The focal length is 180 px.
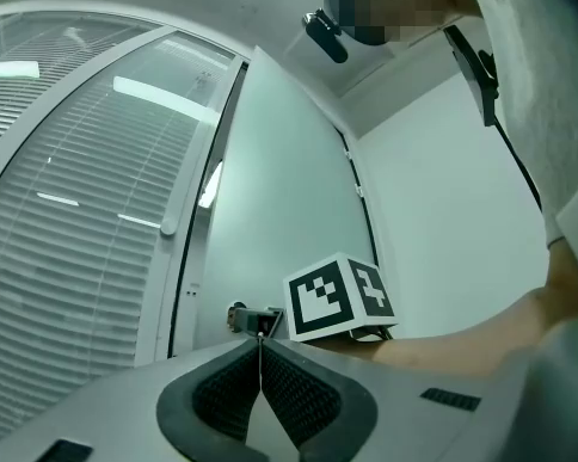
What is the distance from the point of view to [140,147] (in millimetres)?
313

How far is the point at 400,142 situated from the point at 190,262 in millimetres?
1519

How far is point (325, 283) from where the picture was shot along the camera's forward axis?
0.146 m

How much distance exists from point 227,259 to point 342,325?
306 millimetres

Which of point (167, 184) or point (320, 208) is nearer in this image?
point (167, 184)

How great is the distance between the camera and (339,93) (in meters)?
1.935

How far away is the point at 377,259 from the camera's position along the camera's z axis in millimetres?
849

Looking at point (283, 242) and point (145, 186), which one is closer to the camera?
point (145, 186)

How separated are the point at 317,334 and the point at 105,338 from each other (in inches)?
12.61

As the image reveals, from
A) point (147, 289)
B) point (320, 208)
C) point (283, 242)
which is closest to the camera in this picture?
point (147, 289)

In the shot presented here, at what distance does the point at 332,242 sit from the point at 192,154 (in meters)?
0.533

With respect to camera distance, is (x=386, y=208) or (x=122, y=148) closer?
(x=122, y=148)

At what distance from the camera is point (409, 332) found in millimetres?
780

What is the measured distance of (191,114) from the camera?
0.445m

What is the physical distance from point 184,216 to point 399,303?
1.060m

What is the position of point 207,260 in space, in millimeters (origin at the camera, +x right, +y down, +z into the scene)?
(-168, 60, 341)

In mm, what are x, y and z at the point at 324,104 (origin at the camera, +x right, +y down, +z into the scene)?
(287, -954, 1249)

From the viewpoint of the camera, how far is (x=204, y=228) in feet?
1.192

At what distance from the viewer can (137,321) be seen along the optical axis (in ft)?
0.681

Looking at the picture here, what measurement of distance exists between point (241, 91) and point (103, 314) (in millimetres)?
890

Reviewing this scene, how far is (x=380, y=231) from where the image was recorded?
3.227ft

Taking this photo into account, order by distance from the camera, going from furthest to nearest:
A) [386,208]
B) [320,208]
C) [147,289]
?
[386,208]
[320,208]
[147,289]

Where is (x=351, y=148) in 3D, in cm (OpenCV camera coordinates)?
(44.2, -57.4, 121.5)
